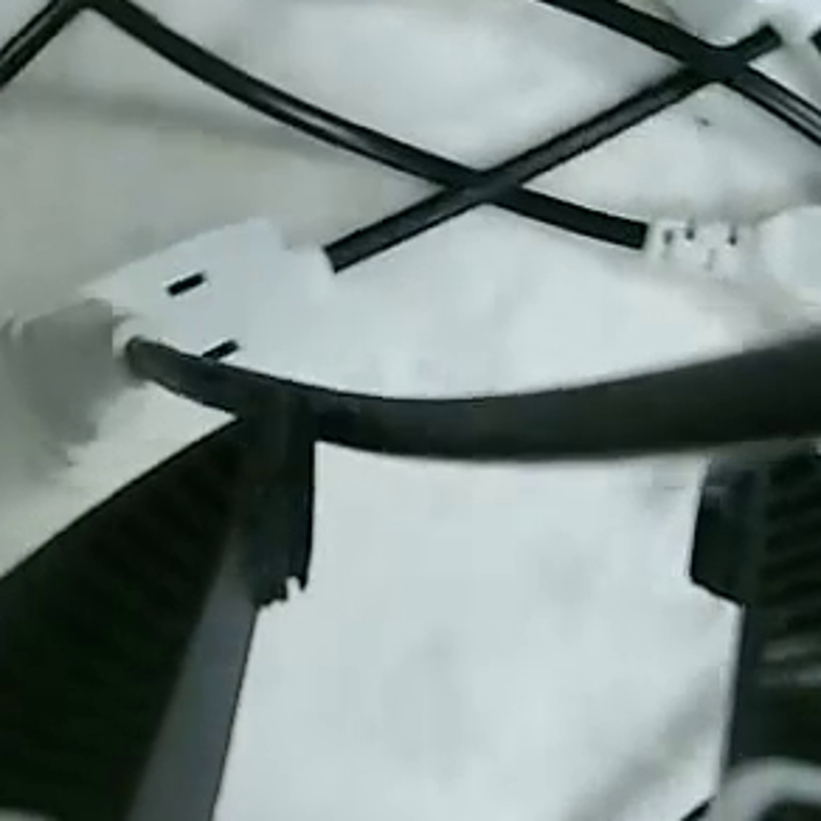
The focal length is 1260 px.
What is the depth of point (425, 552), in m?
0.214
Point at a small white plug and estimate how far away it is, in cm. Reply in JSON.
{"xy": [811, 254], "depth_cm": 21.9}
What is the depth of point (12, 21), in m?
0.233
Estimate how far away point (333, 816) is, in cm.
20.5
